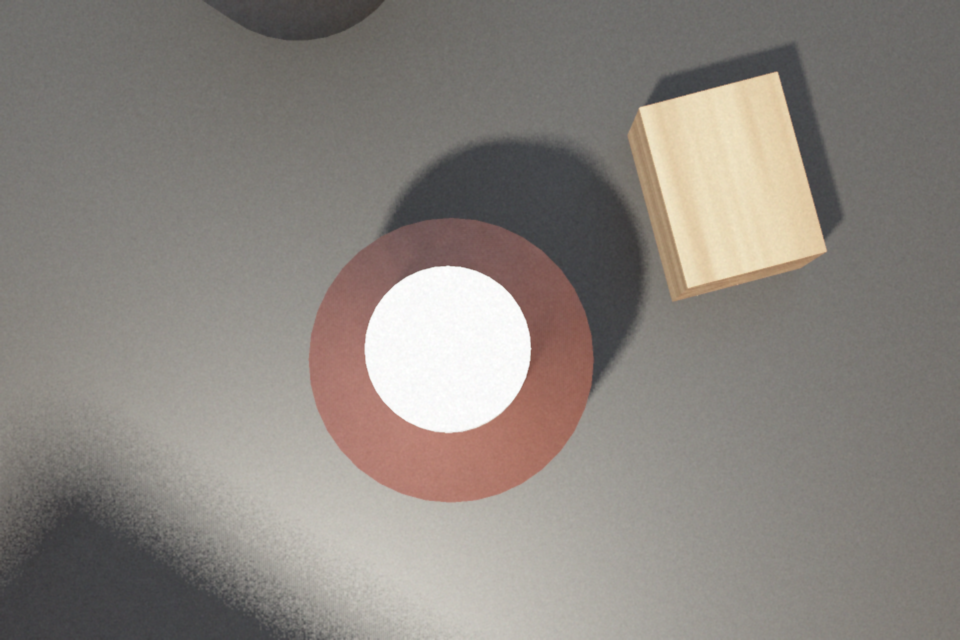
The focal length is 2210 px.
The surface at [570, 339] is at a depth of 43.4 centimeters.
The block located at [725, 186] is at a depth of 49.6 centimeters.
The surface at [431, 301] is at a depth of 40.2 centimeters.
